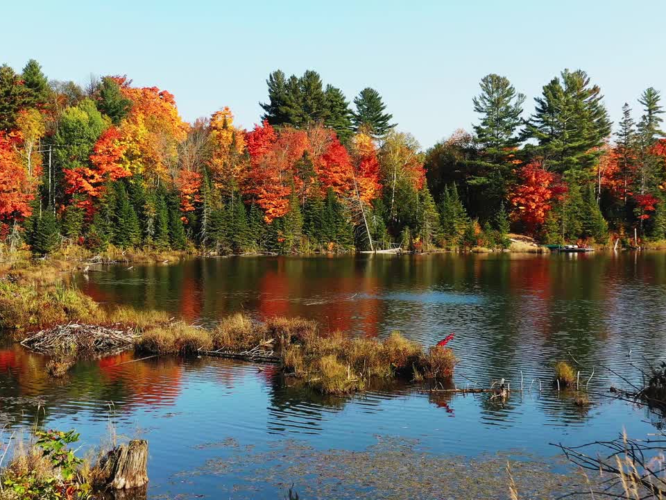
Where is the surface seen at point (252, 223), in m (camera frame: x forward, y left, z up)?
(77.90, 8.92, 2.89)

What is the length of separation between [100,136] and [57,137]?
4.23 m

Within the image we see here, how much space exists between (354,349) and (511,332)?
9.81m

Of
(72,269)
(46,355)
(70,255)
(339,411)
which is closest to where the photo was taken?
(339,411)

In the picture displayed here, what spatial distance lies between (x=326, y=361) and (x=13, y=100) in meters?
66.0

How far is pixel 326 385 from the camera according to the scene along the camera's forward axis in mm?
17880

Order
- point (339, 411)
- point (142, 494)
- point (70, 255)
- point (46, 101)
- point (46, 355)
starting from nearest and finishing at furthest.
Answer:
point (142, 494) → point (339, 411) → point (46, 355) → point (70, 255) → point (46, 101)

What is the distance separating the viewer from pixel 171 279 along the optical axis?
4862 cm

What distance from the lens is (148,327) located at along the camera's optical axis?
25391 mm

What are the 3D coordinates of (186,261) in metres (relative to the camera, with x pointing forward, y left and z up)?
(66.86, 13.93, -1.09)

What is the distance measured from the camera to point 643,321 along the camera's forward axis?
30.1 meters

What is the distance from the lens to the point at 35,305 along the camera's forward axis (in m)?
27.5

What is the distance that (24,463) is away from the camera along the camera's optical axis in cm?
1002

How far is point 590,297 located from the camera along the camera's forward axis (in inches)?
1533

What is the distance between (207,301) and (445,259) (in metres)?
38.8

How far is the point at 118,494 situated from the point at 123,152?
224 feet

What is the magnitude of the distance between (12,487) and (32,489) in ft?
1.28

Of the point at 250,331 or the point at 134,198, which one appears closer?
the point at 250,331

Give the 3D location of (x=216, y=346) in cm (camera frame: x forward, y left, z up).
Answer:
(2314, 384, -320)

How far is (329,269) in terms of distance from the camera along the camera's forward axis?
57.8 metres

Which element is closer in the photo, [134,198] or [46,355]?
[46,355]

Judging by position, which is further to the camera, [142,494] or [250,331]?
[250,331]

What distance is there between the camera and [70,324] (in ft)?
78.1
